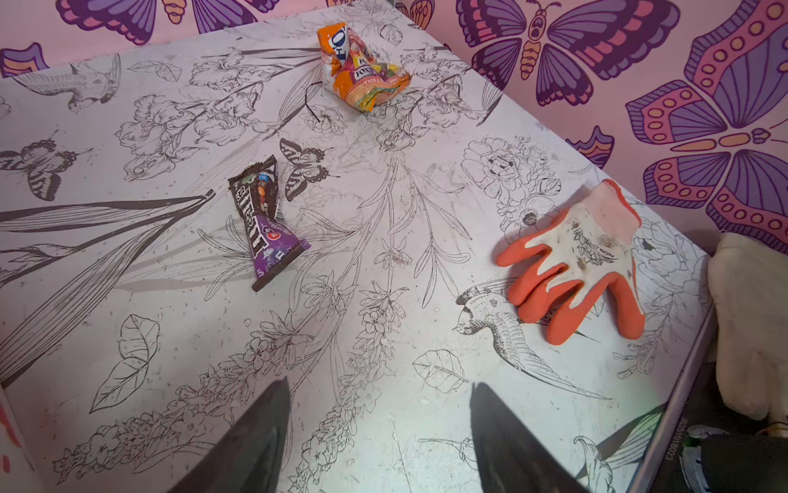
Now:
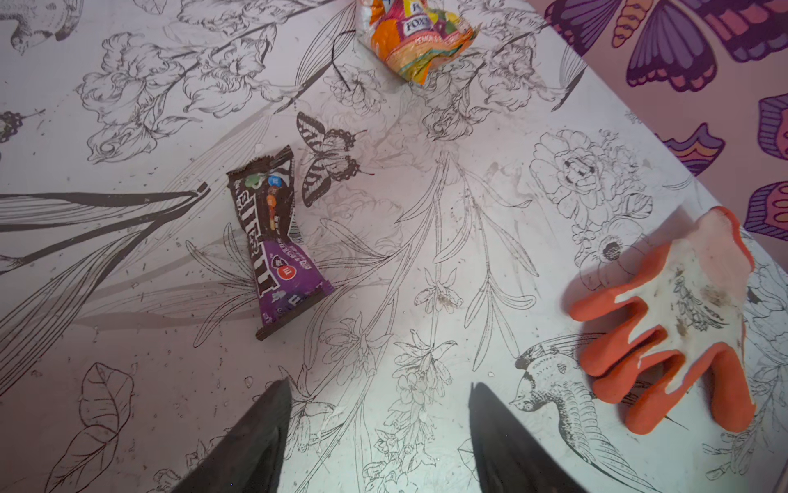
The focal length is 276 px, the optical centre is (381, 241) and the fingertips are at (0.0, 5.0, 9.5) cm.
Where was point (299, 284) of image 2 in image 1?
[283, 242]
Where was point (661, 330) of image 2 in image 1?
[565, 266]
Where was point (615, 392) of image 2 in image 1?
[532, 312]
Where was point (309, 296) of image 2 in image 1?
[290, 251]
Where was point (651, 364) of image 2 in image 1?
[561, 292]
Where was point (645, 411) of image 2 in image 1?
[556, 324]
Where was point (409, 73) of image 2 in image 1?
[361, 105]
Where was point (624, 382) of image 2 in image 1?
[537, 303]
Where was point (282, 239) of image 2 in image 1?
[270, 219]
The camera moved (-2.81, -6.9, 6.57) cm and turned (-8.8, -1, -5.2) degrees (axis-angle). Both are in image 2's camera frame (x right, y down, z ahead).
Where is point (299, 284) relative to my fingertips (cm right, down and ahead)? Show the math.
In image 1: (283, 242)
Lens distortion: small
Corrected for the turn = (283, 242) rotated by (8.8, 1, 5.2) degrees = (289, 191)
Parallax in y = 191 - 284 = -93 px
Pixels from centre = 191 - 241 = -50 px
Depth = (focal length · move down - pixels from centre · move ahead) / parallax = (276 · (-6.9) - (-50) · 6.57) / (-93) = (-1904.4 - (-328.5)) / (-93) = -1575.9 / (-93) = 16.9 cm
Right of the camera ≈ -5.0 cm
Down from the camera ≈ 2.4 cm
From the fingertips = (right, down, depth) - fingertips = (-5.0, 2.4, 16.9) - (0.0, 5.0, 9.5) = (-5.0, -2.6, 7.4) cm
Between the fingers? no
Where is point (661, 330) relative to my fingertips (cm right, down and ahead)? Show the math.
In image 1: (565, 266)
Lens distortion: small
Corrected for the turn = (565, 266) rotated by (8.8, 1, 5.2) degrees = (570, 241)
Parallax in x = 570 - 661 = -91 px
Pixels from centre = 570 - 381 = 189 px
Depth = (focal length · move right - pixels from centre · move ahead) / parallax = (276 · (-2.81) - 189 · 6.57) / (-91) = (-775.56 - 1241.73) / (-91) = -2017.29 / (-91) = 22.2 cm
Right of the camera ≈ 22.7 cm
Down from the camera ≈ 6.7 cm
From the fingertips = (right, down, depth) - fingertips = (22.7, 6.7, 22.2) - (0.0, 5.0, 9.5) = (22.7, 1.7, 12.7) cm
Between the fingers? no
